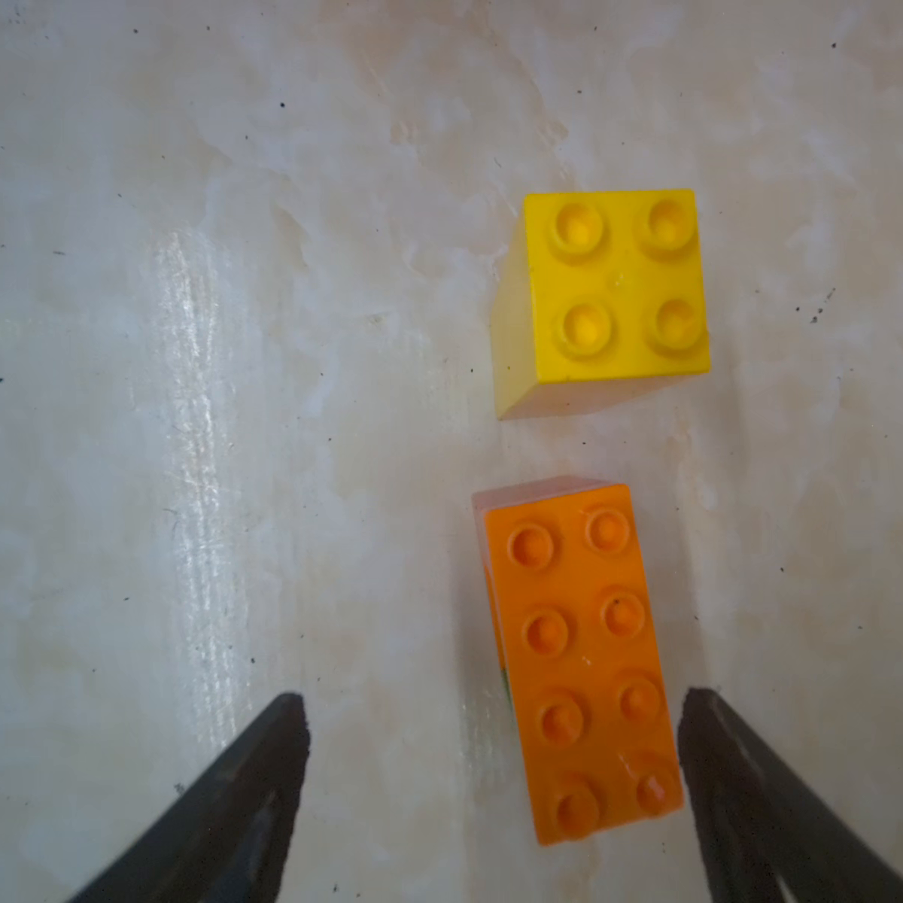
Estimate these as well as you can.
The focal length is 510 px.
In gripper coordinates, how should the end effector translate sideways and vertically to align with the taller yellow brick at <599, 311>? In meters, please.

0.019m to the right, then 0.066m up

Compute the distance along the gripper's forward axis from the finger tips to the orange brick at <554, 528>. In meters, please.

around 0.024m

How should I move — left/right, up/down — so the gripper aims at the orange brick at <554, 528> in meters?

0.013m to the right, then 0.024m up

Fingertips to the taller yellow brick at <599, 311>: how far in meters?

around 0.074m

